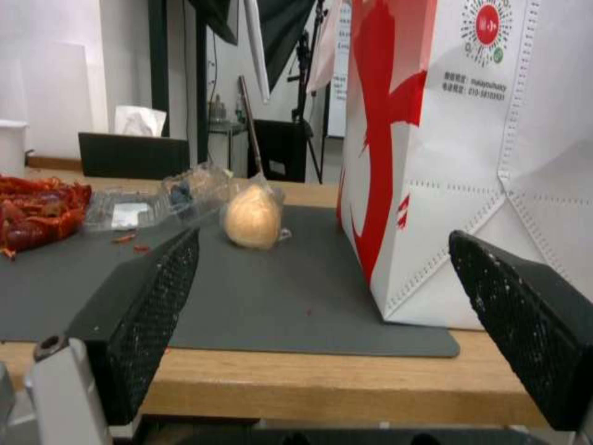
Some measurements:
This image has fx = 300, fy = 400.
(1) More than 100 mm between the camera and the bag located at (469, 162)?
A) Yes
B) No
Solution: A)
(2) More than 280 mm between the camera and the ball located at (252, 216)?
A) Yes
B) No
Solution: A)
(3) More than 30 mm between the camera and the surface at (126, 374)?
A) No
B) Yes
Solution: B)
(4) More than 100 mm between the camera and the surface at (537, 161)?
A) Yes
B) No
Solution: A)
(5) More than 200 mm between the camera and the surface at (398, 107)?
A) Yes
B) No
Solution: A)
